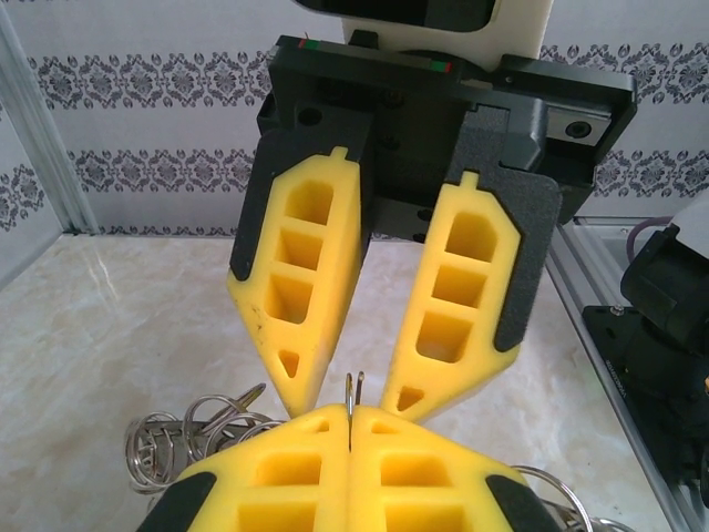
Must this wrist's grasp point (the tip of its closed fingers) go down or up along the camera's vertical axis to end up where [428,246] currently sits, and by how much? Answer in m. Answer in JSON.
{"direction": "up", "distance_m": 0.039}

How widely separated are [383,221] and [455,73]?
5.7cm

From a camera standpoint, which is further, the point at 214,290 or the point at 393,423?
the point at 214,290

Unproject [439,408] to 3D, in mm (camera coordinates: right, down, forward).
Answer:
(21, 31, 97)

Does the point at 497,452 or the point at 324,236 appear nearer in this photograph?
the point at 324,236

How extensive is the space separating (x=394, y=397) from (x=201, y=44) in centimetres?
60.4

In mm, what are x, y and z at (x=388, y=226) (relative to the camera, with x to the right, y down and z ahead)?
(15, -15, 158)

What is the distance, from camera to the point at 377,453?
0.07m

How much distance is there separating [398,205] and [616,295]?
477 mm

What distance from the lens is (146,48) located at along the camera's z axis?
574mm

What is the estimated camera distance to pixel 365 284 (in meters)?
0.55

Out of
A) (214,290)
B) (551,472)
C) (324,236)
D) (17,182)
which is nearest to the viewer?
(324,236)

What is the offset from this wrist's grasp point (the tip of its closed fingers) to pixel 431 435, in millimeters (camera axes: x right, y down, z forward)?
(14, -5, -17)

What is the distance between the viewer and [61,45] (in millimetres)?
581

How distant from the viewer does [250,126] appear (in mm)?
624

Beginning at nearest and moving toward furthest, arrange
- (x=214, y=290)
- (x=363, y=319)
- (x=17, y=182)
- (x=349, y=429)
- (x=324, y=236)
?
(x=349, y=429), (x=324, y=236), (x=363, y=319), (x=214, y=290), (x=17, y=182)

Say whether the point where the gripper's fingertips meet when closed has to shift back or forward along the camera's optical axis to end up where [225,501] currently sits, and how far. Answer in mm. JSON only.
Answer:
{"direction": "back", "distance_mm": 36}

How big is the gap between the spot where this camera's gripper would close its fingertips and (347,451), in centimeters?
2.3

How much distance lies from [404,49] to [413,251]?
1.601 feet

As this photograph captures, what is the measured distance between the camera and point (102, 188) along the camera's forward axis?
0.70 m

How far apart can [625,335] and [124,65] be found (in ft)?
2.30

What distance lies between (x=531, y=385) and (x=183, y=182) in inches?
22.38

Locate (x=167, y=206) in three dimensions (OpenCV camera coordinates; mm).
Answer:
(-294, -103, 714)

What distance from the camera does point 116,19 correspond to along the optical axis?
0.56 meters

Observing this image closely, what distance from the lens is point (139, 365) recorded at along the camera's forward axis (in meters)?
0.45

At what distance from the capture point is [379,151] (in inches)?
5.05

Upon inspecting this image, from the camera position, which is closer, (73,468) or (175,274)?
(73,468)
